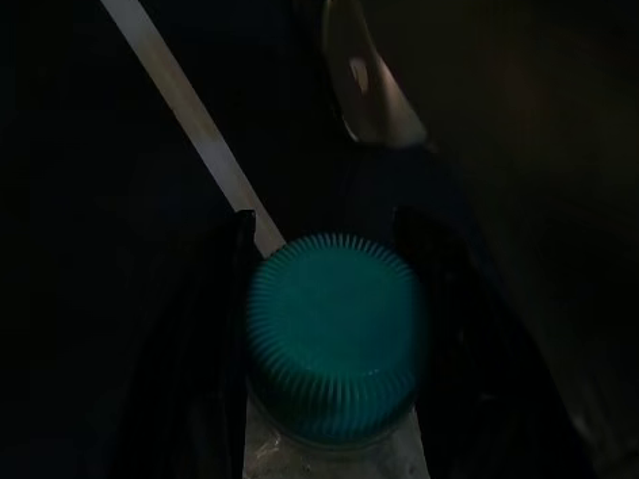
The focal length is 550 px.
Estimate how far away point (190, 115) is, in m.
0.547
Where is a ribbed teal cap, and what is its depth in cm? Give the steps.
Location: (336, 306)
Opposite edges: (337, 236), (337, 445)
Apparent size = 445 - 236 = 209 px
Physical size: about 3.1 cm
Depth = focal length * physical size / apparent size = 550 * 3.1 / 209 = 8.2 cm
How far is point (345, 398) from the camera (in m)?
0.077
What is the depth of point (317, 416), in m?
0.077
